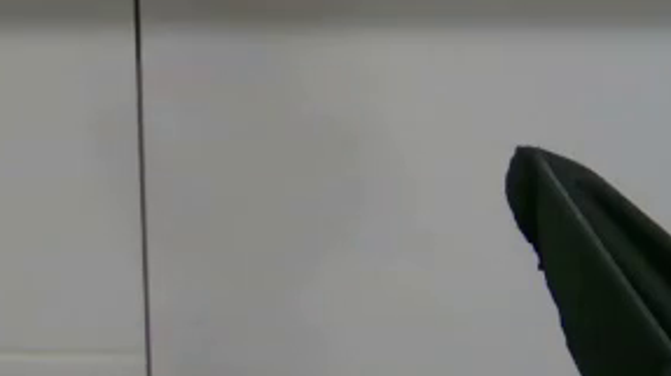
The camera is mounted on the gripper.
### depth of pixel 319,152
I need it in inches. Roughly is fine. Tell me briefly.
14in from the camera.

### What is the true 3D distance from pixel 256,80 to pixel 527,328? I need it in inches. Roughly is fine. Answer in a sentence.
It's about 10in.

### Can you tell how far pixel 300,295 is from the camera? I need it in inches. Roughly is fine. Answer in a sentence.
That's 17in.

### Find the distance between pixel 580,5 and the camera. I need it in inches. Roughly is fine. Answer in a sentence.
The camera is 13in from pixel 580,5.

### Would you say pixel 527,328 is behind pixel 256,80, depth-wise, from the camera's view? Return a boolean.
true

### How far does pixel 108,246 lie from the point of view of this shot? I need it in inches. Roughly is fine. Tell me briefly.
Maybe 15in.

